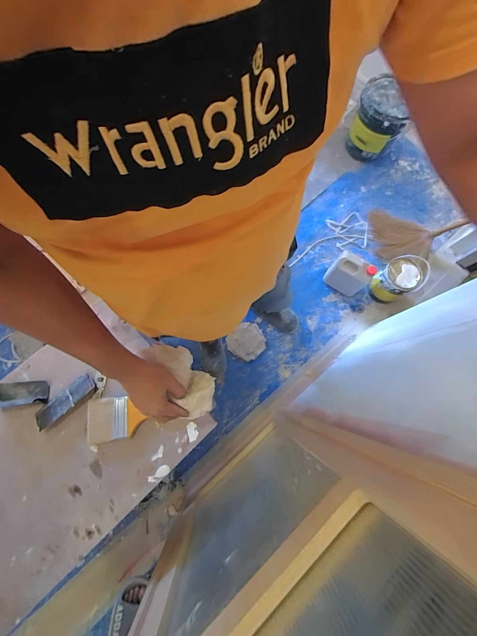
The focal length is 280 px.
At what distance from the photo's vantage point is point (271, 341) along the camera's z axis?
4.316 ft

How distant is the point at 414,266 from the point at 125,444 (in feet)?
4.22

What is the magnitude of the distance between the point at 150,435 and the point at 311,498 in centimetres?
38.3

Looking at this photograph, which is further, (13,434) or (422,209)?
(422,209)

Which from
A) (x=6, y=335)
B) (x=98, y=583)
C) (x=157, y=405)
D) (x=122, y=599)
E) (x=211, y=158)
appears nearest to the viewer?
(x=211, y=158)

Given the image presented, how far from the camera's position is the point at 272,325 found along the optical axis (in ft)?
4.35

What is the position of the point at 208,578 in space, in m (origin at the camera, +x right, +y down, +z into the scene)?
(-0.054, 0.485, 0.544)

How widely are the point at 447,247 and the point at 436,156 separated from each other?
60.11 inches

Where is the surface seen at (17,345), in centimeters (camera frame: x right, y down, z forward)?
(-102.1, 12.1, 130.1)

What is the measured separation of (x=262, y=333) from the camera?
51.91 inches

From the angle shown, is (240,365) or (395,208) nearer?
(240,365)

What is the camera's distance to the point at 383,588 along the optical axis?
99.9 cm

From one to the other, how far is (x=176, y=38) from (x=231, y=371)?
4.035ft

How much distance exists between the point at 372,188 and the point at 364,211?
0.21m

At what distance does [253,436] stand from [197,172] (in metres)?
1.14

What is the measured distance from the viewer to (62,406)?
2.169 feet

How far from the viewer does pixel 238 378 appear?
128.5 centimetres

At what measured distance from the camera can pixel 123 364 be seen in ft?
1.48

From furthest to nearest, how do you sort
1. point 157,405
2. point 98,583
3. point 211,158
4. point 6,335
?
point 6,335
point 98,583
point 157,405
point 211,158

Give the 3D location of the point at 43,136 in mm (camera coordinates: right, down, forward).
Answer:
(-99, -93, 137)

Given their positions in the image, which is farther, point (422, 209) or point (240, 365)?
point (422, 209)

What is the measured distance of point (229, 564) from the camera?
1.732 ft

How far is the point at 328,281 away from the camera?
1.39 m
